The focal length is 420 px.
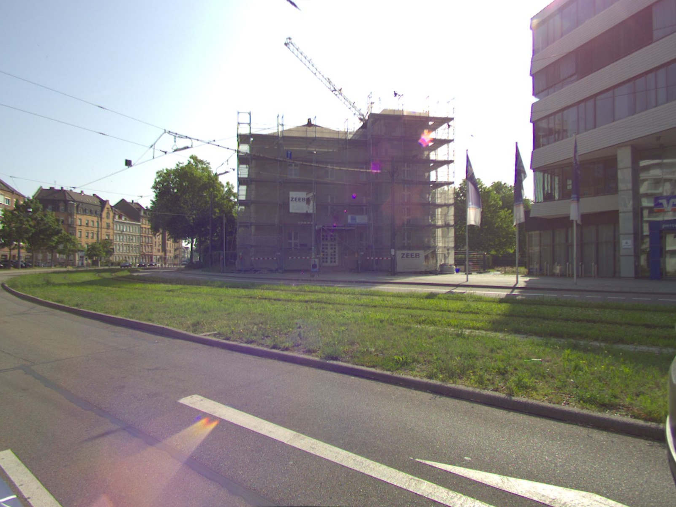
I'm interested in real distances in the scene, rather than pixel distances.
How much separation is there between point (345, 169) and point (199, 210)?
31.2 metres

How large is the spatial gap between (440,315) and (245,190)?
3051 cm

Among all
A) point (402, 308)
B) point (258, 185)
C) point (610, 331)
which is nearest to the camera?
point (610, 331)

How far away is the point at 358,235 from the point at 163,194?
111ft

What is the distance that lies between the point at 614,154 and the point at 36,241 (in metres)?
77.2

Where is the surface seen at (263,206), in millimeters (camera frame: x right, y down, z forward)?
(-6954, -4256, 38665)

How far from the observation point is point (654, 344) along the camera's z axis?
6.82m

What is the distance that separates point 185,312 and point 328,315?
396cm

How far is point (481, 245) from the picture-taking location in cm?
6618

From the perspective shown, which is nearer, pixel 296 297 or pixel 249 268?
pixel 296 297

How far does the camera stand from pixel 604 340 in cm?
725

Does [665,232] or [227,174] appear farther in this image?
[665,232]

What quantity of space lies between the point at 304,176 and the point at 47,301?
29.2m

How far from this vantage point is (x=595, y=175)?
31.4 metres

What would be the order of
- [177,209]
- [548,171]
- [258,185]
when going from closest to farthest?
[548,171] < [258,185] < [177,209]

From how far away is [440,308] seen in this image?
11.4 m

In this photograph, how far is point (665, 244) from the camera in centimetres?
2828

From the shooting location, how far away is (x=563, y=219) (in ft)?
114

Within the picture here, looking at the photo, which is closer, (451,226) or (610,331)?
(610,331)

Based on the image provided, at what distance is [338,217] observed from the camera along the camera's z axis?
4144 cm

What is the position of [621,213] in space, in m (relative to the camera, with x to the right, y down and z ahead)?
(17.96, -2.49, 28.20)

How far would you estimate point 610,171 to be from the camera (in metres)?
30.6

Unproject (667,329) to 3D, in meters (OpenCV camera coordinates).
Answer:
(5.96, 1.34, 8.11)
